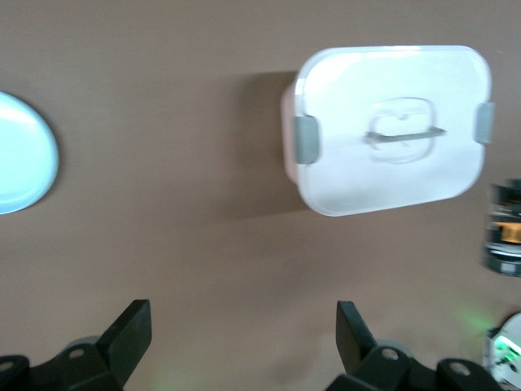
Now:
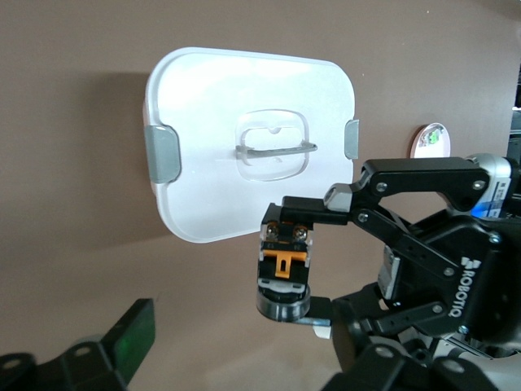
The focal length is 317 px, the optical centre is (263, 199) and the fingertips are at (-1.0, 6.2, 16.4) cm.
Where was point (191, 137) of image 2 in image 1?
[329, 125]
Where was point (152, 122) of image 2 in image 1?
[298, 114]
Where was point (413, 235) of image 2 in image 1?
out of view
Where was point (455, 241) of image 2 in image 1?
out of view
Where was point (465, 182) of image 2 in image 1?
out of view
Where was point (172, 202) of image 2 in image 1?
[311, 180]
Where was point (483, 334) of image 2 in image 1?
out of view
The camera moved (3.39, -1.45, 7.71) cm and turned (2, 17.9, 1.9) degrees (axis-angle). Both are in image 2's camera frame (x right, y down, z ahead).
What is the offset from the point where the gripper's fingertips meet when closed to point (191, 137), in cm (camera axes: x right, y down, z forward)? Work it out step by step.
In image 1: (329, 125)
Lens distortion: small
With the camera's turn undone = (329, 125) rotated by (-2, -17.9, -1.9) degrees = (227, 137)
Disparity in x = 227 − 191 = 36 px
Pixels from centre = 227 − 263 = -36 px
Depth = (focal length × move right − pixels from centre × move ahead) ÷ disparity = (317 × 3.39 − (-36) × 7.71) ÷ 36 = (1074.63 − (-277.56)) ÷ 36 = 1352.19 ÷ 36 = 37.6 cm
Right of the camera = (x − centre x) × depth ÷ focal length = (191 − 263) × 37.6 ÷ 317 = -8.5 cm
Down from the camera = (y − centre y) × depth ÷ focal length = (137 − 199) × 37.6 ÷ 317 = -7.4 cm
From the fingertips = (right, down, depth) − fingertips = (-8.5, -7.4, 37.6) − (-1.0, 6.2, 16.4) = (-7.5, -13.6, 21.2) cm
Between the fingers? no
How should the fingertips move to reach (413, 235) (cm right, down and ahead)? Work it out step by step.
In image 1: out of view, so can't triangulate
Depth ≈ 21.1 cm
Right of the camera = (x − centre x) × depth ÷ focal length = (413 − 263) × 21.1 ÷ 317 = 10.0 cm
Down from the camera = (y − centre y) × depth ÷ focal length = (235 − 199) × 21.1 ÷ 317 = 2.4 cm
From the fingertips = (right, down, depth) − fingertips = (10.0, 2.4, 21.1) − (-1.0, 6.2, 16.4) = (11.0, -3.8, 4.7) cm
Between the fingers? no
